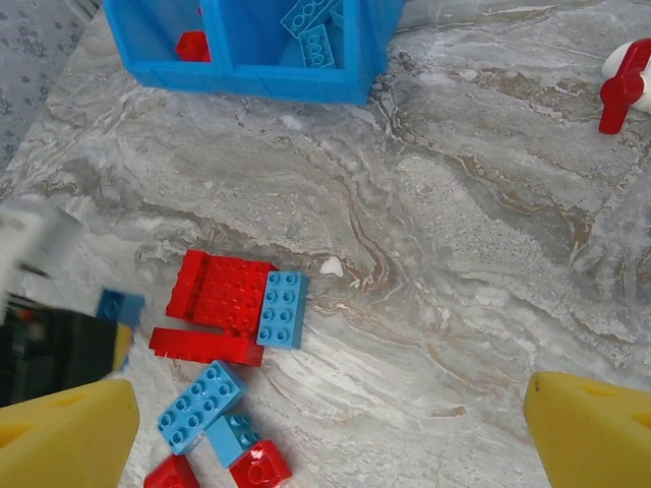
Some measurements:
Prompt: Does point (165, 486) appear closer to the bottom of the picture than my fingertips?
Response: yes

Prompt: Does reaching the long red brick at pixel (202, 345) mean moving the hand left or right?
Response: left

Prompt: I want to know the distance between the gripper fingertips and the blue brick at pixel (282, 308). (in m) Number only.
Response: 0.243

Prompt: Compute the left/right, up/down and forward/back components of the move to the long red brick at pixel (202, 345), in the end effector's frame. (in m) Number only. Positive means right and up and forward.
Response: -0.103, -0.145, 0.194

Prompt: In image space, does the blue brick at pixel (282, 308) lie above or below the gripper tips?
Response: above

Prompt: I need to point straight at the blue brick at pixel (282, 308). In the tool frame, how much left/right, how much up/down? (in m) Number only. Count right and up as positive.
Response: -0.038, -0.118

